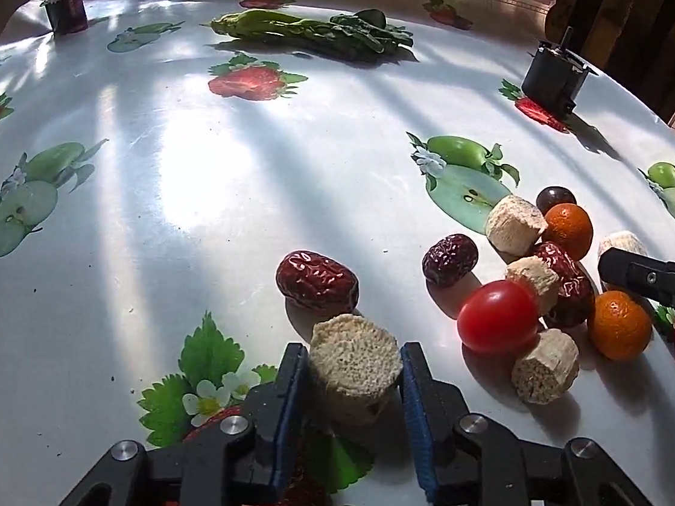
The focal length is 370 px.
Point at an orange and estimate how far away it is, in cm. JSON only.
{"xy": [621, 327], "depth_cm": 13.2}
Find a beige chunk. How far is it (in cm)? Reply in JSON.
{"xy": [356, 362], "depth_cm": 11.0}
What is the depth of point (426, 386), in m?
0.095
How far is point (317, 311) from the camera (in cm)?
13.6
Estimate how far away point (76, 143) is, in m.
0.183
